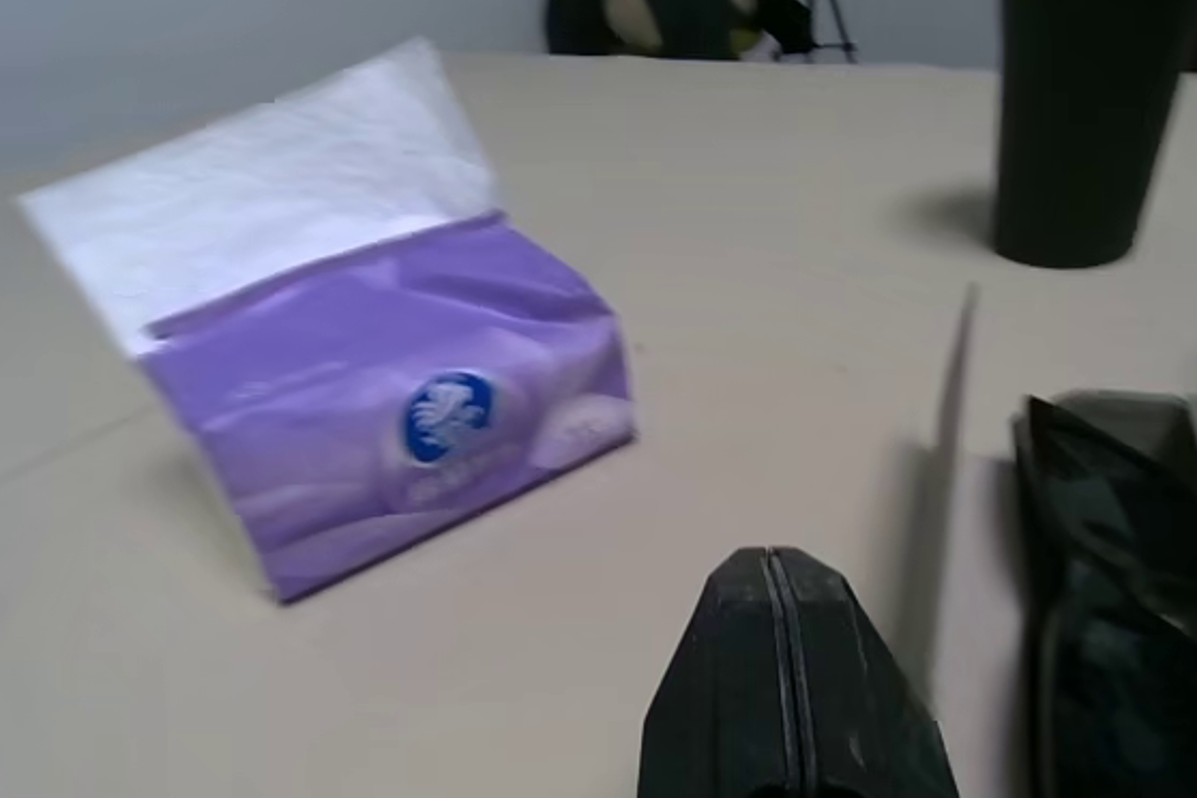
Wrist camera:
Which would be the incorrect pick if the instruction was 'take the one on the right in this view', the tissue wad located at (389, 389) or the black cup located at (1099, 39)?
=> the tissue wad
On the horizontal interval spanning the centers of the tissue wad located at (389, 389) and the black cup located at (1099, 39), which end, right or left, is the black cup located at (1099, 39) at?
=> right
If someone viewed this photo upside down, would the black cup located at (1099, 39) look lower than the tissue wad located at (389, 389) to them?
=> yes
